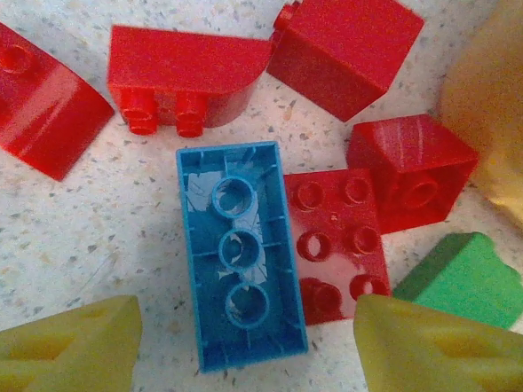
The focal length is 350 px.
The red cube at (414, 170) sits 6.8cm from the gripper's fingertips.
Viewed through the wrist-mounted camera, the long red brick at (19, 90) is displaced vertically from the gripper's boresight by 5.1cm up.
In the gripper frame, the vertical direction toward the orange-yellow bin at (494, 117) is up.
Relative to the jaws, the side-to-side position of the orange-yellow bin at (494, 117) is 8.1cm right.
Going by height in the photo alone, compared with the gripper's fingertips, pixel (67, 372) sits lower.
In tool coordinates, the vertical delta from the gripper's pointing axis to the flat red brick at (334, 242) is 0.6cm up.
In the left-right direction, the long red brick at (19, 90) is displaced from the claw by 6.8cm left.
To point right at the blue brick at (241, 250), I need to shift 0.2cm left and 0.5cm up.
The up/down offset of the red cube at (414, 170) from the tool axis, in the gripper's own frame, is 2.7cm up.
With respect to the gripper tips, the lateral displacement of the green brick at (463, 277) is 7.6cm right.
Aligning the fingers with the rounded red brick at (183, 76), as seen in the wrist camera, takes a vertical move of 5.5cm up.
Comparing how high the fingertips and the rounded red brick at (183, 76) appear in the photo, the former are lower.
